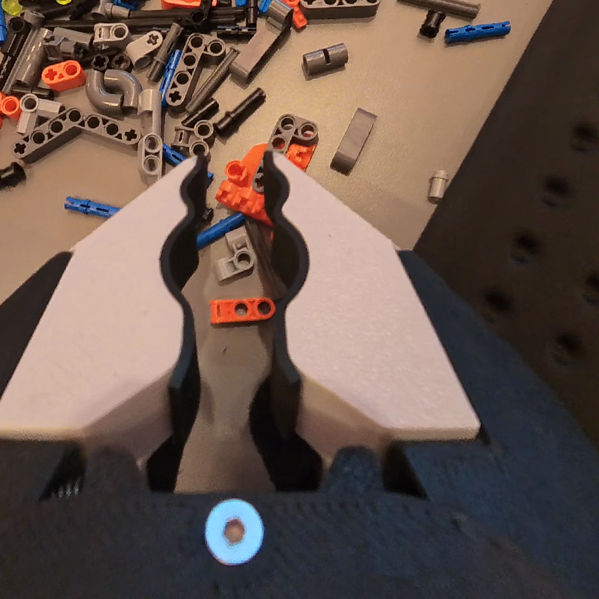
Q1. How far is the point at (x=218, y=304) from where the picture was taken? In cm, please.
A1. 16.7

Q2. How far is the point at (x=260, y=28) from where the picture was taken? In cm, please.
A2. 16.3

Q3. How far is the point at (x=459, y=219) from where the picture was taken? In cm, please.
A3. 16.5

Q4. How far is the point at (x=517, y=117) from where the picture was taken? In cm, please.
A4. 16.5

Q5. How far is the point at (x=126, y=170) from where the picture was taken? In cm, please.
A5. 16.8

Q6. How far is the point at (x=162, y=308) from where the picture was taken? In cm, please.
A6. 8.0

